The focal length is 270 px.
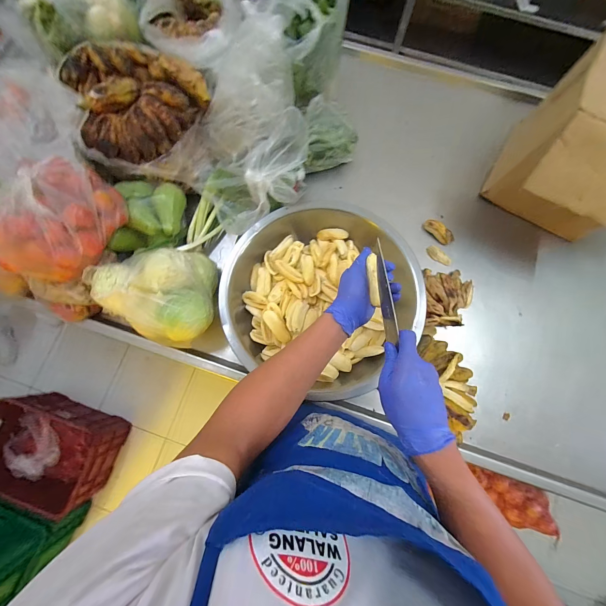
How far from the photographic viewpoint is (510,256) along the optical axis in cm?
73.7

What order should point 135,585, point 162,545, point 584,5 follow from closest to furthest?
1. point 135,585
2. point 162,545
3. point 584,5

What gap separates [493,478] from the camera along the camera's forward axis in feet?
3.057

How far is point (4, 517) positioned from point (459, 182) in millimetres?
1879

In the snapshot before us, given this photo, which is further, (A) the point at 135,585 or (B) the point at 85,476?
(B) the point at 85,476

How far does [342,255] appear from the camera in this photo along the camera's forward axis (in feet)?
2.224

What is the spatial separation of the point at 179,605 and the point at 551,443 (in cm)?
83.7

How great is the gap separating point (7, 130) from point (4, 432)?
115.5 cm

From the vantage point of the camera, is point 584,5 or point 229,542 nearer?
point 229,542

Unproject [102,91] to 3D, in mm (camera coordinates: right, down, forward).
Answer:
(-417, -441, 561)

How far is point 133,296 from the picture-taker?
0.560 meters

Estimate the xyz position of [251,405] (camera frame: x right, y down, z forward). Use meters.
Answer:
(-0.071, 0.142, 0.370)

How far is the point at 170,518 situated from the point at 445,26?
1931mm

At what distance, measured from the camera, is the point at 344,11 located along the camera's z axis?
24.33 inches

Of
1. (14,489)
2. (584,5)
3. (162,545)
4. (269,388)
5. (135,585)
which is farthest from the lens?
(584,5)

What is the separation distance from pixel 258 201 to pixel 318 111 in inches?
11.69

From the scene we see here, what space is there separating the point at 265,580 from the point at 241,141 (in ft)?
2.476

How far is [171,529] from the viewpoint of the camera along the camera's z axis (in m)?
0.196

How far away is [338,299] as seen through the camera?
440mm

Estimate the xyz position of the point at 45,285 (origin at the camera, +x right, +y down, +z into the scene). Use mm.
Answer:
(-557, -37, 581)

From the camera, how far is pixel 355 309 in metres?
0.434

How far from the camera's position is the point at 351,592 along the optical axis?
18.9 cm
